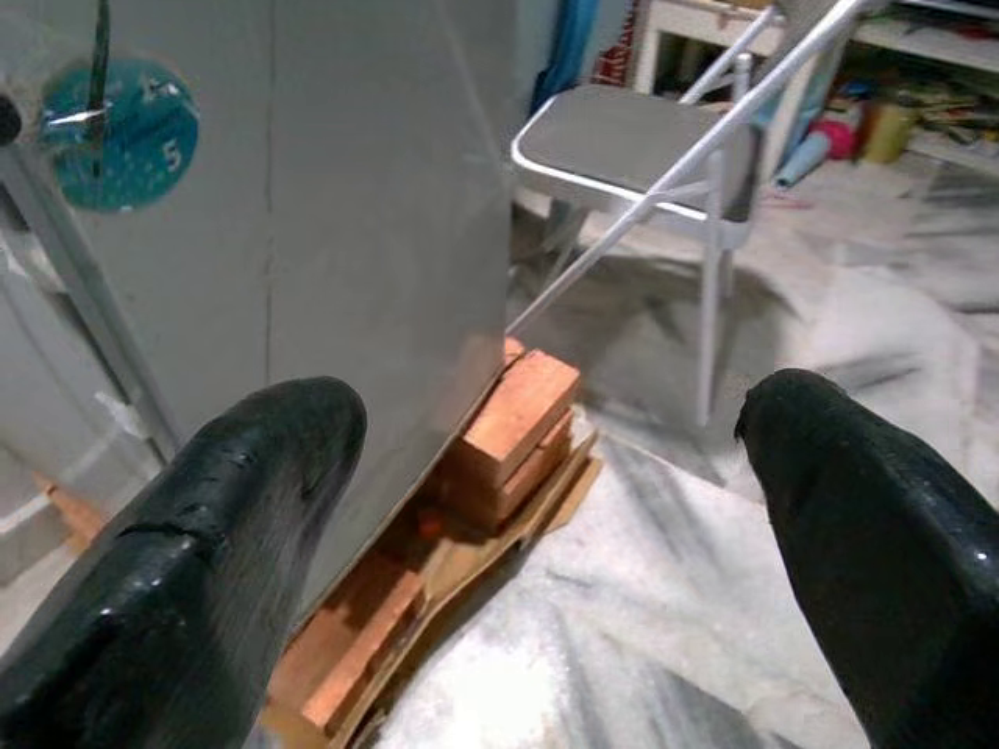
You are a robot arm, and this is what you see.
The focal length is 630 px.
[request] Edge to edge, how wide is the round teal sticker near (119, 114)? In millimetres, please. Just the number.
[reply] 73
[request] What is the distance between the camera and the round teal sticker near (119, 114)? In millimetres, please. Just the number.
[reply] 283
